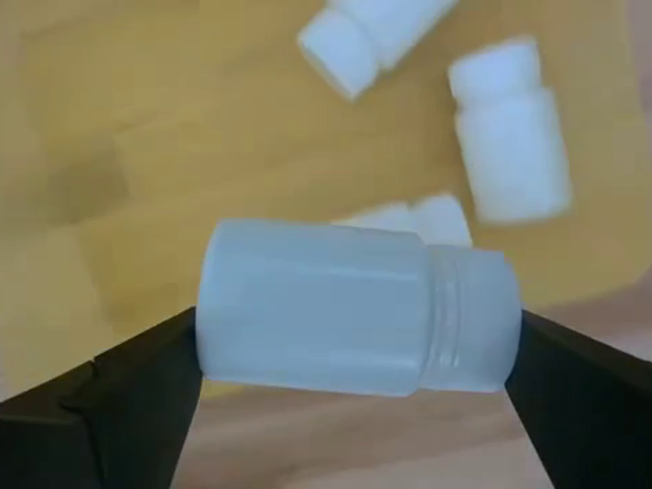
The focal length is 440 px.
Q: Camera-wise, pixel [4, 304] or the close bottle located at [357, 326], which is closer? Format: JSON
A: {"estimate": "close bottle located at [357, 326]"}
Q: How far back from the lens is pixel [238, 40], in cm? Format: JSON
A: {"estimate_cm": 21.2}
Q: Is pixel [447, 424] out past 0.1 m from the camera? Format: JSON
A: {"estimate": true}
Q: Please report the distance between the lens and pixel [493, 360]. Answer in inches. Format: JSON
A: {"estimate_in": 3.7}
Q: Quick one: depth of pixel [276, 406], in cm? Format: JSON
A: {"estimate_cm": 24.5}
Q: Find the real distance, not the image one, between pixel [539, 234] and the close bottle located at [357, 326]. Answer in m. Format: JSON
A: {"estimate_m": 0.170}
